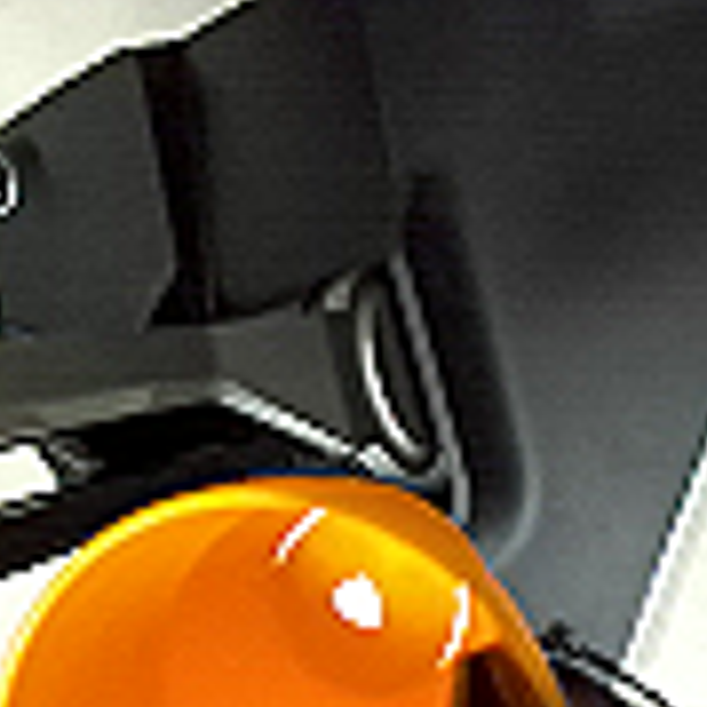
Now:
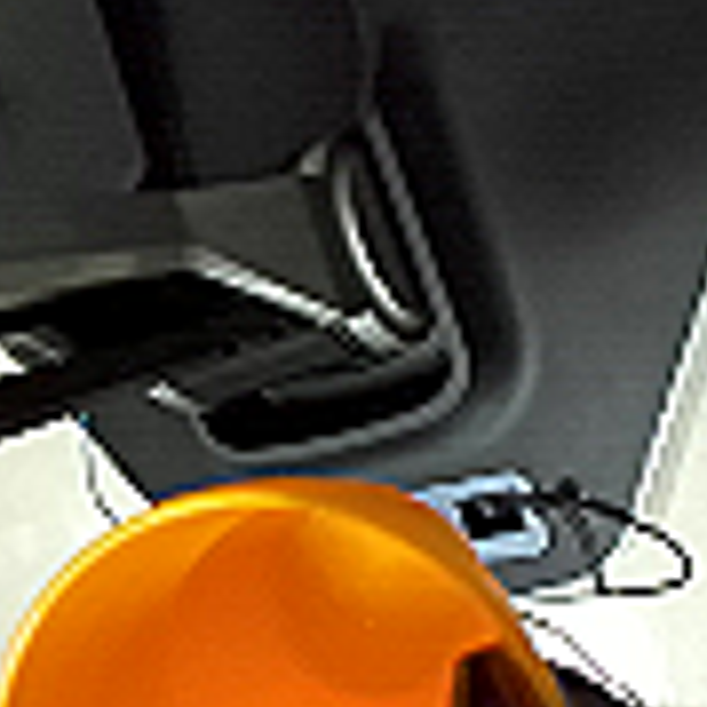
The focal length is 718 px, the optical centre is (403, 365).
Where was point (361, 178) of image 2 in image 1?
[383, 314]
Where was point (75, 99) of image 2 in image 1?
[117, 201]
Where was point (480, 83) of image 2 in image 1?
[502, 233]
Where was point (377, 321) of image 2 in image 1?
[388, 456]
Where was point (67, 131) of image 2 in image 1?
[105, 229]
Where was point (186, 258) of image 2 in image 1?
[216, 391]
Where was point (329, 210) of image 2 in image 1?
[350, 345]
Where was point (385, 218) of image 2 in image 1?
[402, 353]
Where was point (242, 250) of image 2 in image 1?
[267, 385]
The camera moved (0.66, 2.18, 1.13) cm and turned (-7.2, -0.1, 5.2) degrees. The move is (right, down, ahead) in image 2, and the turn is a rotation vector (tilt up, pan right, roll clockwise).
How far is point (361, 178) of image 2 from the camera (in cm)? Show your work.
In image 1: (383, 314)
Lens distortion: small
Without the rotation = (383, 314) rotated by (7.2, 0.1, -5.2) degrees = (375, 224)
Shift in y = 224 - 178 = 46 px
Pixels from centre = 224 - 365 = -141 px
Depth = (focal length * move down - pixels from centre * move ahead) / shift = (718 * 2.18 - (-141) * 1.13) / 46 = (1565.24 - (-159.33)) / 46 = 1724.57 / 46 = 37.5 cm
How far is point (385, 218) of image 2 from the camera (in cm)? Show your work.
In image 1: (402, 353)
Lens distortion: small
Without the rotation = (402, 353) rotated by (7.2, 0.1, -5.2) degrees = (398, 262)
Shift in y = 262 - 218 = 44 px
Pixels from centre = 262 - 365 = -103 px
Depth = (focal length * move down - pixels from centre * move ahead) / shift = (718 * 2.18 - (-103) * 1.13) / 44 = (1565.24 - (-116.39)) / 44 = 1681.63 / 44 = 38.2 cm
